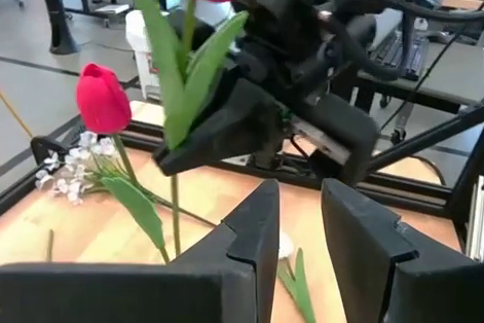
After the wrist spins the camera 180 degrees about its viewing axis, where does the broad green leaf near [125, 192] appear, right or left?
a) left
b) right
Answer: b
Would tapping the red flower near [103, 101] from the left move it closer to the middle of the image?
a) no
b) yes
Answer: b
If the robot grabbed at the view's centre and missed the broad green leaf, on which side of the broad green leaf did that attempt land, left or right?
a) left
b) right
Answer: b
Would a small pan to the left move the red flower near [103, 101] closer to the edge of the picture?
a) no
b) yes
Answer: a
